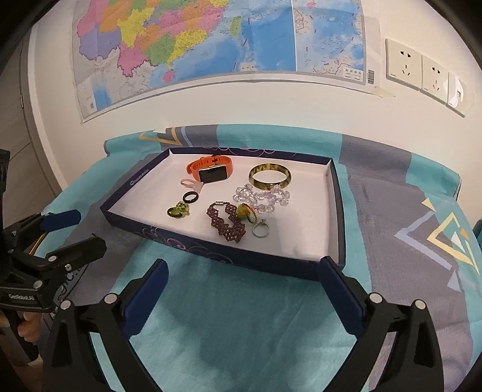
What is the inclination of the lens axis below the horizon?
38 deg
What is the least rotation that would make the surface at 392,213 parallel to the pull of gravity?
90 deg
